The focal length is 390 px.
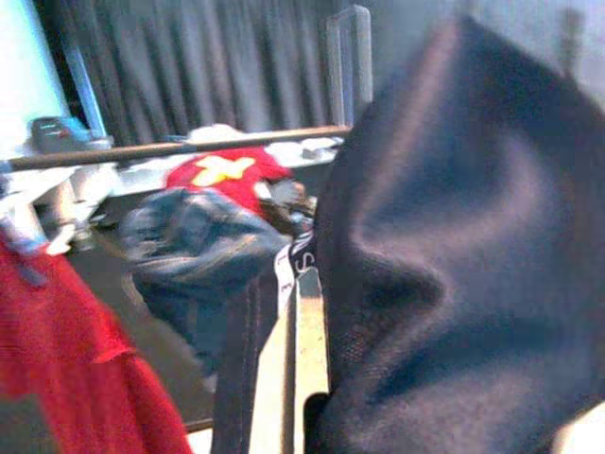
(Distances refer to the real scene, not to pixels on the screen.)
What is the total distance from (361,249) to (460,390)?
3.1 cm

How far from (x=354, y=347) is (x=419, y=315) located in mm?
13

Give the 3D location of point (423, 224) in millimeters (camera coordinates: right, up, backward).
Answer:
(25, 0, -83)

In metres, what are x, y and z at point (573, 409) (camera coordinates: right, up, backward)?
(0.067, -0.045, -0.095)

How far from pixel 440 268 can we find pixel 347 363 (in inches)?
1.03

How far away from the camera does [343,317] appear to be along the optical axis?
0.074 meters

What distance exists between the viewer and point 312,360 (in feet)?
0.255

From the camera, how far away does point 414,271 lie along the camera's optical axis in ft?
0.240

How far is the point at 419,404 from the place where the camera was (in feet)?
0.217

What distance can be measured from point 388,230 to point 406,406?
33mm

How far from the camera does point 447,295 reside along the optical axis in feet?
0.236

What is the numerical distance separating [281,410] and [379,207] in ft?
0.149

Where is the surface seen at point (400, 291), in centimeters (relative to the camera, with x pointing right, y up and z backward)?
(1.8, -1.2, -7.3)

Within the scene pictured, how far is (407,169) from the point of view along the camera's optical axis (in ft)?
0.292

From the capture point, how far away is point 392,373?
67 millimetres

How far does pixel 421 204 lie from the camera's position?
85mm

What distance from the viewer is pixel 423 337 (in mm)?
69
